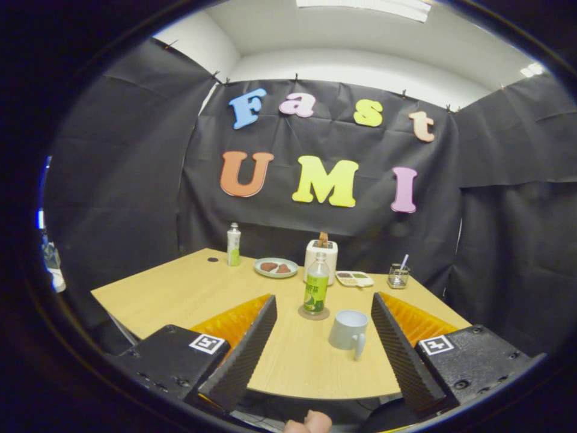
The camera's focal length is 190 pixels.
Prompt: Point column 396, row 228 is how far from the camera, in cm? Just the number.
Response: 97.1

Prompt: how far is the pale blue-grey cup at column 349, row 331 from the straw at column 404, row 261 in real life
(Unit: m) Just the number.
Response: 0.587

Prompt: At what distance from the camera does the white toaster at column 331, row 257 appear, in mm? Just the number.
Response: 716

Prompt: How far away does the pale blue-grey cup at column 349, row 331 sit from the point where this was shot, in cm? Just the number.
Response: 32.5

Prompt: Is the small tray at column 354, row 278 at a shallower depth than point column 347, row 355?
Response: no

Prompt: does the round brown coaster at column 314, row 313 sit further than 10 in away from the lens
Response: yes

